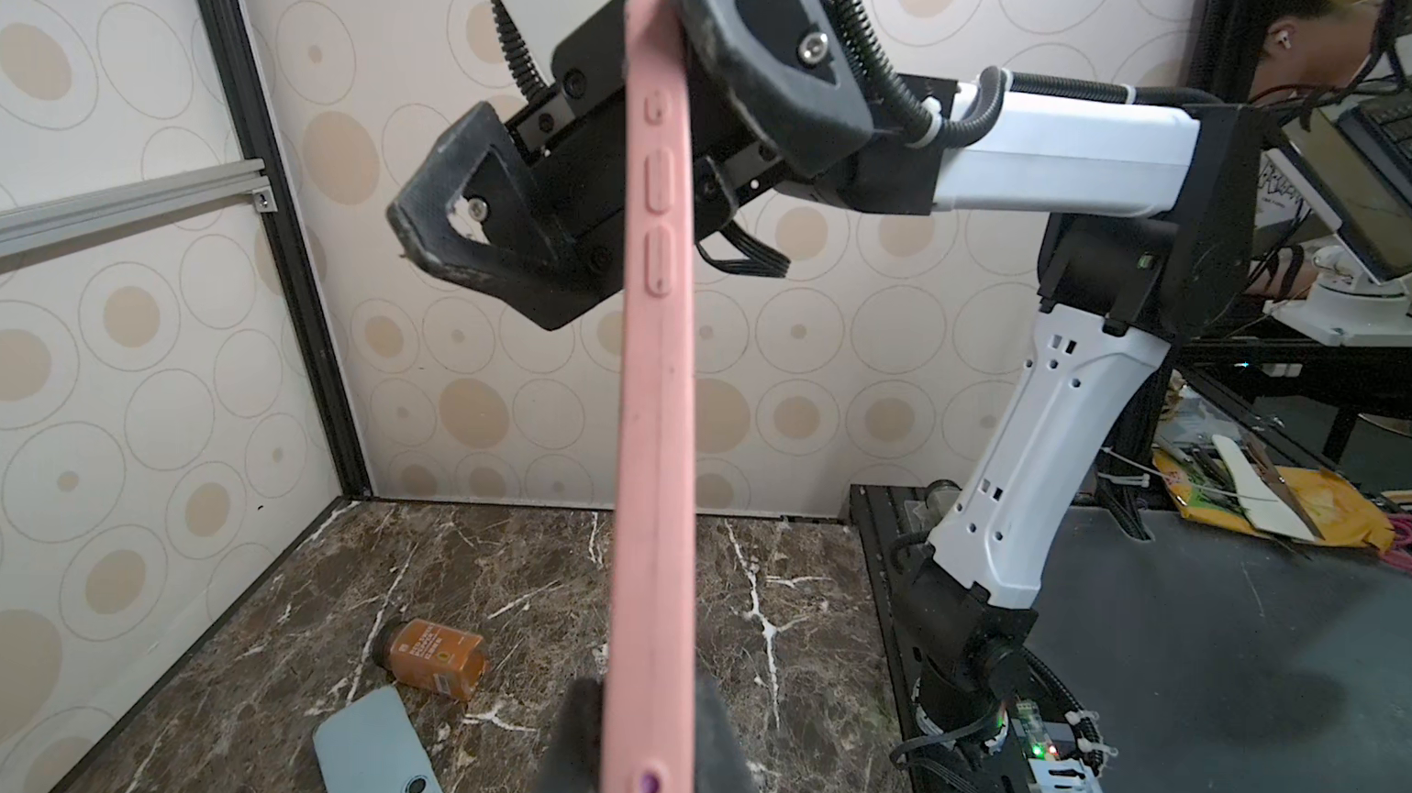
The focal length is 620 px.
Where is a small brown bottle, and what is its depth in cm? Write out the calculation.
Pixel: (433, 656)
Edge pixels: (381, 641), (483, 672)
Apparent size = sqrt((483 - 381)^2 + (672 - 641)^2) = 107 px
Physical size: about 10.2 cm
Distance = focal length * physical size / apparent size = 620 * 10.2 / 107 = 59.1 cm
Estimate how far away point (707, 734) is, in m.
0.08
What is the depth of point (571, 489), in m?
0.89
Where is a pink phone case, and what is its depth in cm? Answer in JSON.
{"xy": [647, 379], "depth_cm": 8.7}
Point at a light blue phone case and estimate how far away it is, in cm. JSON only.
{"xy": [381, 780], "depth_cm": 50.4}
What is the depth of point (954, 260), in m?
0.68
